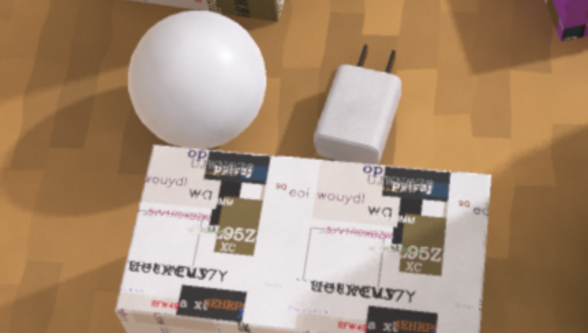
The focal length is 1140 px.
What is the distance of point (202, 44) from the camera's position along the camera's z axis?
18.20 inches

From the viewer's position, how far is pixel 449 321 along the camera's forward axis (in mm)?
380

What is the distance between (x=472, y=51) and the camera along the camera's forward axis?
521 millimetres

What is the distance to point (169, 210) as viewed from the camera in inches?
16.03

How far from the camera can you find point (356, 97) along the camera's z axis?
491mm

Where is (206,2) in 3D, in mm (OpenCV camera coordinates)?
(-41, -77, 536)

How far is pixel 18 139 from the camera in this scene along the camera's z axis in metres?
0.516

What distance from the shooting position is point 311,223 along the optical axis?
1.315ft

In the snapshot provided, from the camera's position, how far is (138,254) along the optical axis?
0.400 meters

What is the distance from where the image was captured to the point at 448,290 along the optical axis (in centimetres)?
38.5
